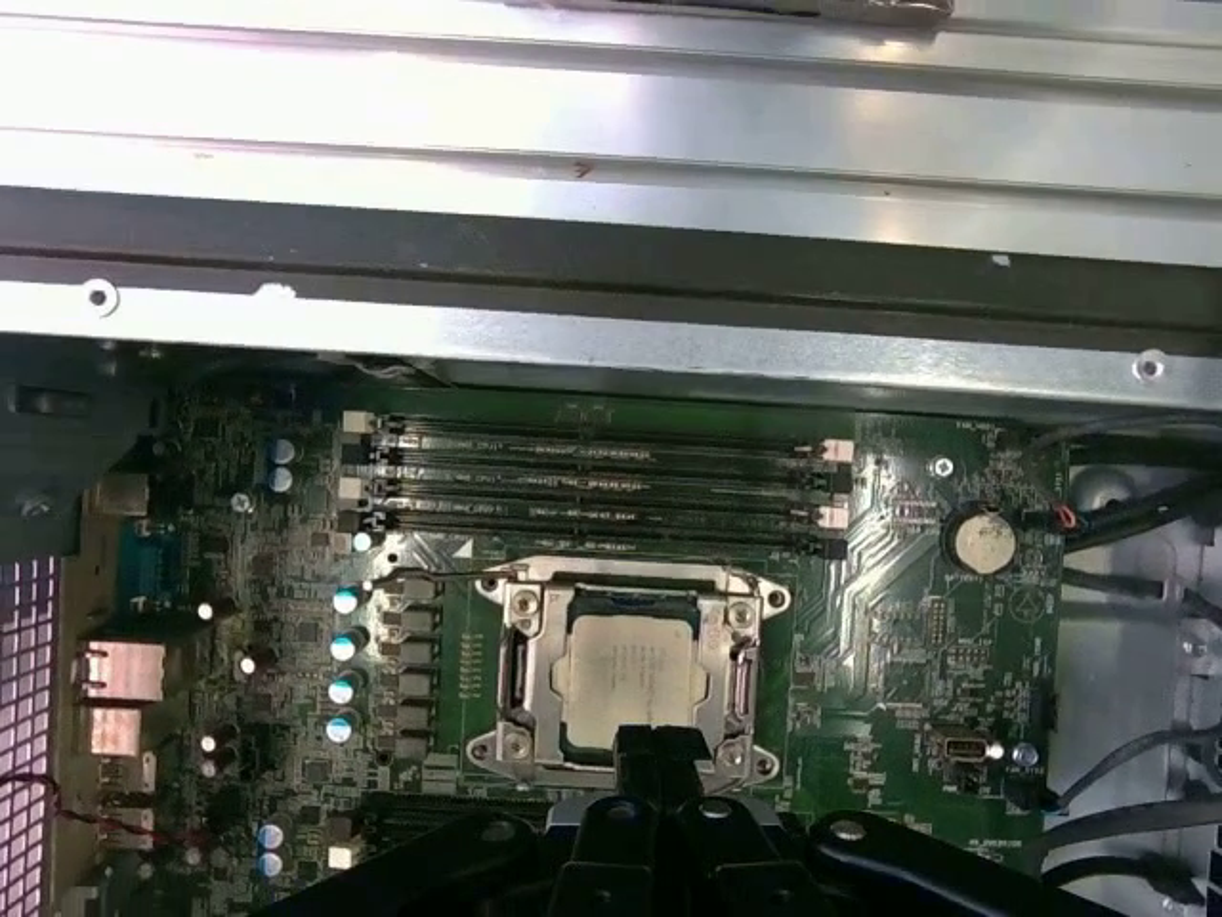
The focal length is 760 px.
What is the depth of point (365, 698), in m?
0.251
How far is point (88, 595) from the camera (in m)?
0.225
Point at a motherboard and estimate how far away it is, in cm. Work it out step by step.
Position in the image: (401, 602)
Edge pixels: (83, 645), (1053, 663)
Apparent size = sqrt((1053 - 83)^2 + (663 - 645)^2) = 970 px
Physical size ≈ 30.8 cm
Depth = focal length * physical size / apparent size = 760 * 30.8 / 970 = 24.1 cm
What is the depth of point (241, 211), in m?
0.098
